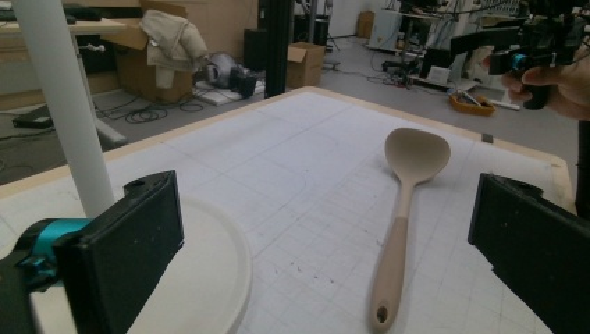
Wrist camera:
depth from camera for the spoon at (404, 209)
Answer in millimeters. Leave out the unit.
347
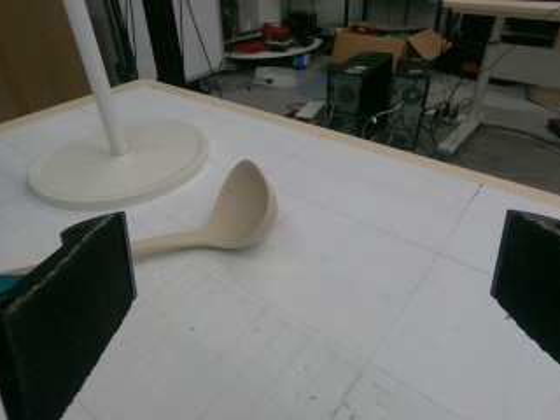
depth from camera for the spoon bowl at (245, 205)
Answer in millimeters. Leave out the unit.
323
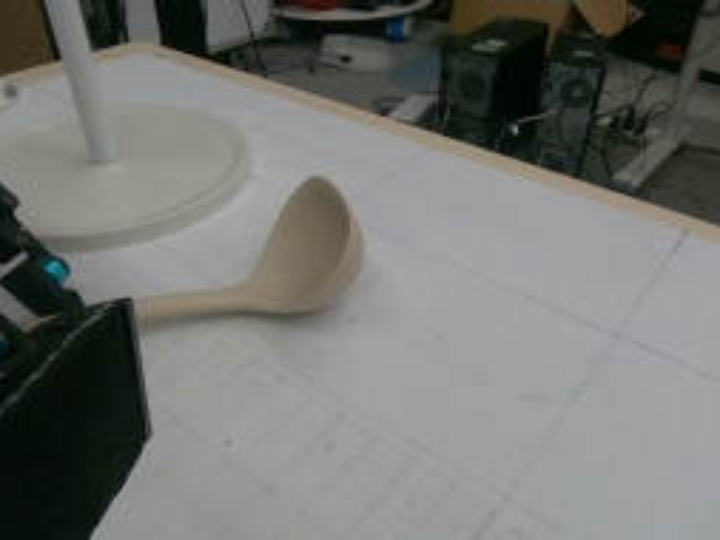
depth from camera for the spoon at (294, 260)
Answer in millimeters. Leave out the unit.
338
